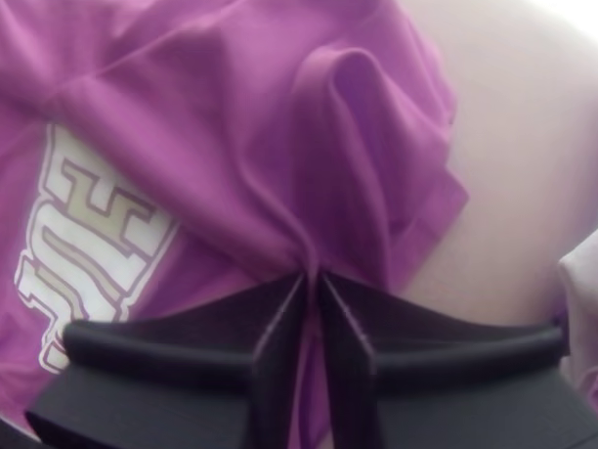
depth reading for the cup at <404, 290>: Cup not found
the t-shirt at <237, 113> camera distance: 11.6 cm
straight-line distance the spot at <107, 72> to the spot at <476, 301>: 19.5 cm
